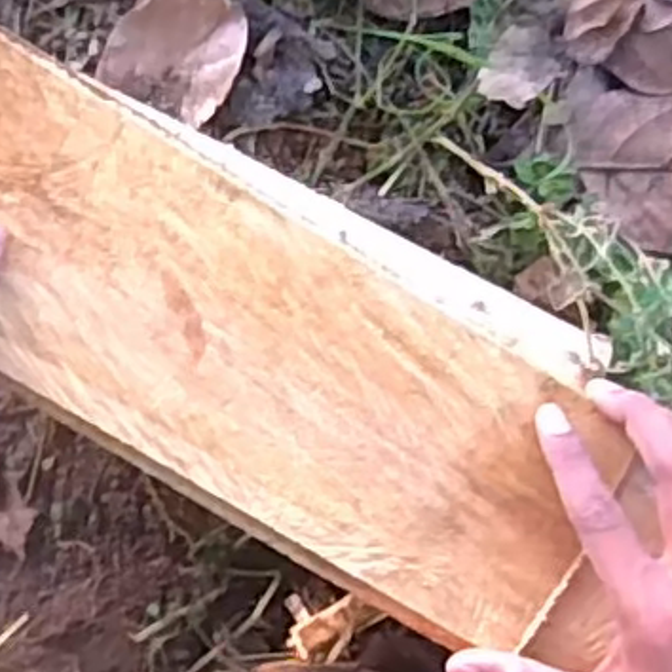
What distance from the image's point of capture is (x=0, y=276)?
0.40 m

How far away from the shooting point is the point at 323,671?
49.4cm

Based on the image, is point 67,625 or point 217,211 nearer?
point 217,211

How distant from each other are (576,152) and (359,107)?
0.336 feet

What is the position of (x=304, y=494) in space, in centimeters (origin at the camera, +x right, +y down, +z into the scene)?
(-1.3, 6.3, 42.8)

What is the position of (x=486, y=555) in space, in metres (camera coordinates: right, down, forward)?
(0.060, 0.088, 0.438)

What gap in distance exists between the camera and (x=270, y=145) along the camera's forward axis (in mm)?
500

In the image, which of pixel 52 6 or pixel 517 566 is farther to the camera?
pixel 52 6

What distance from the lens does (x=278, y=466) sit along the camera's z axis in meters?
0.42

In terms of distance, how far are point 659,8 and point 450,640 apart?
29.3 centimetres

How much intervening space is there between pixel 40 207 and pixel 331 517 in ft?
0.55

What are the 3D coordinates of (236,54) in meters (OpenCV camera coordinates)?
(-0.045, -0.128, 0.481)

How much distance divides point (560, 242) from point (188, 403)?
16.7 centimetres

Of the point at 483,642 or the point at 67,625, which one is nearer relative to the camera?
the point at 483,642

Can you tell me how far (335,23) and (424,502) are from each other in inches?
8.69

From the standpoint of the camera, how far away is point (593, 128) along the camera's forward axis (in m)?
0.50

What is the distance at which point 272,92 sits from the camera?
1.593 feet

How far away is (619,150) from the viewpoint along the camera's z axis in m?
0.50

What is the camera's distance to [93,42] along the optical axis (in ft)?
1.63

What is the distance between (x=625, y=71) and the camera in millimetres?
497

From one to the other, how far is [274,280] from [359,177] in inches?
4.16
